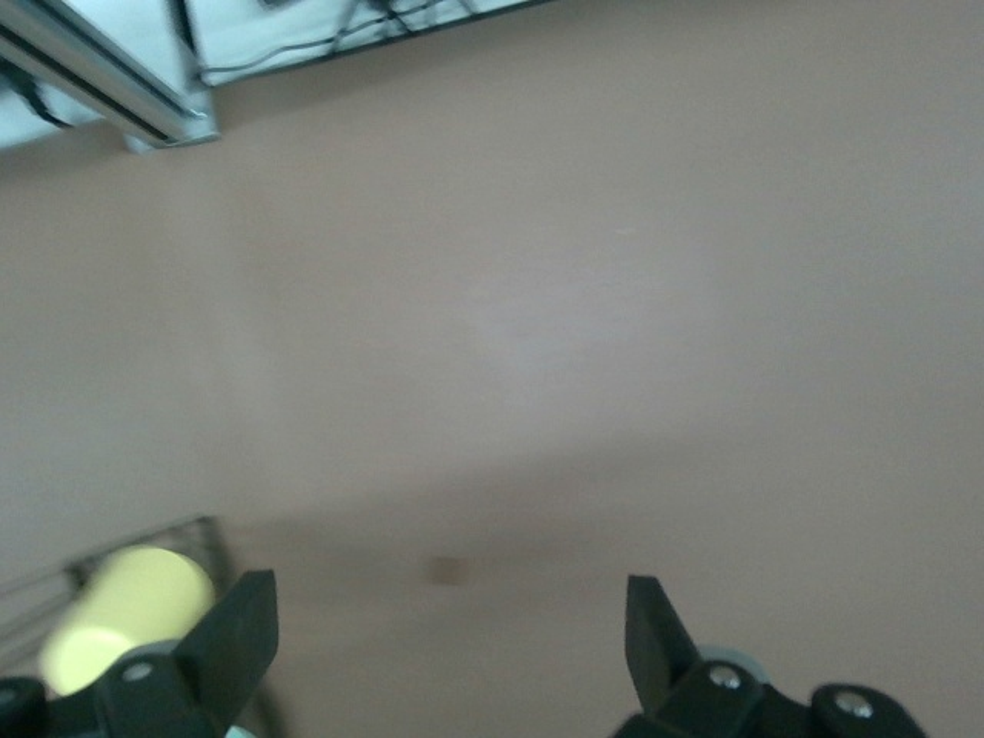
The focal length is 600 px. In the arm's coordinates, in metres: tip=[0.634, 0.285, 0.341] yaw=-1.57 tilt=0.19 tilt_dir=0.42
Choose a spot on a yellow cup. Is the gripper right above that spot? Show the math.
Yellow cup: at (148, 592)
Where the gripper would land: (510, 463)
Offset right in the image ≈ -0.244 m
Offset up in the image ≈ -0.074 m
Image right, in the arm's axes = (cos(yaw), sin(yaw)) = (cos(-1.57), sin(-1.57)) = (0.001, -1.000)
Image up, in the arm's axes = (-sin(yaw), cos(yaw)) = (1.000, 0.001)
Move = offset right · image right + offset up · image up = -0.244 · (0.001, -1.000) + (-0.074) · (1.000, 0.001) = (-0.074, 0.244) m
New position = tip + move = (0.634, 0.285) + (-0.074, 0.244) = (0.560, 0.529) m
Distance to move = √((-0.074)² + 0.244²) = 0.255 m
Lined up (within 0.02 m)? 0.255 ≥ 0.02, so no
